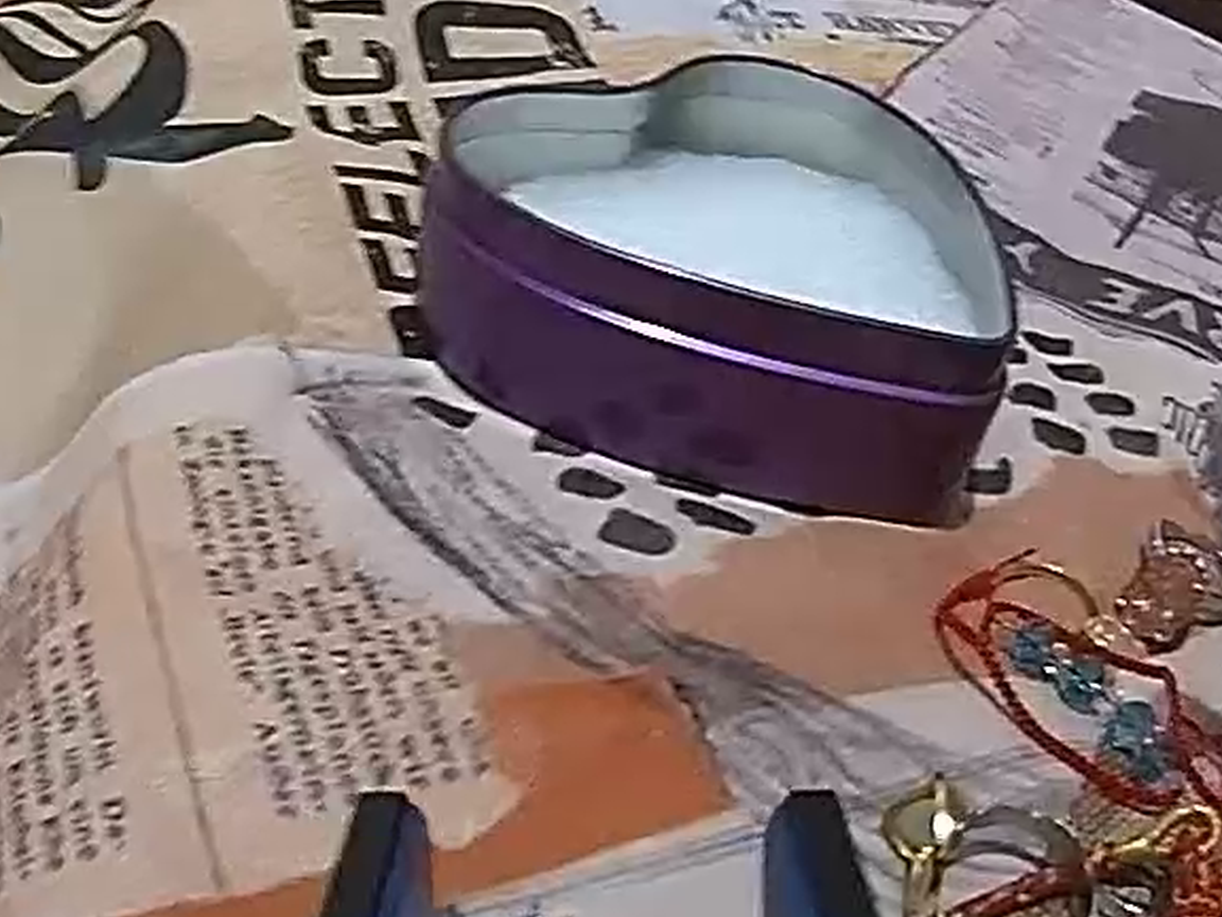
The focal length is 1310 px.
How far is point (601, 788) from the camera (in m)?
0.153
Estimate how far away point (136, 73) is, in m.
0.255
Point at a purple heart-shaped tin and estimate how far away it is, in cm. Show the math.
Position in the image: (660, 370)
Edge pixels: (424, 200), (1013, 336)
Size in pixels = √((1013 - 424)² + (336 - 200)²) = 604 px
Physical size ≈ 9.4 cm
Distance = focal length × physical size / size in pixels = 1310 × 9.4 / 604 = 20.4 cm
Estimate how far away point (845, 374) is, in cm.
18.7
